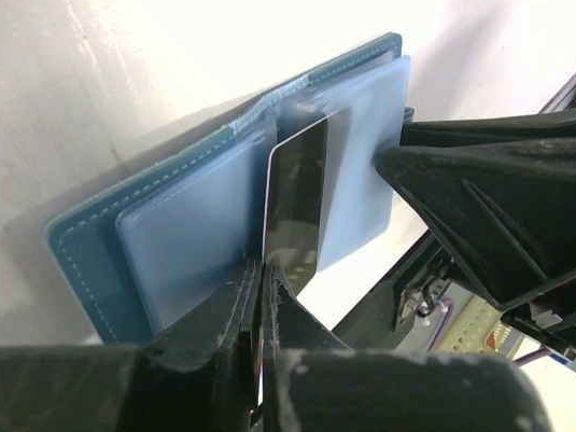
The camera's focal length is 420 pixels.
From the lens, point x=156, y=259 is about 12 centimeters away.
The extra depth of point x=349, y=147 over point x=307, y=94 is 2 centimeters.
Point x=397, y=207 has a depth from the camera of 27 centimeters.
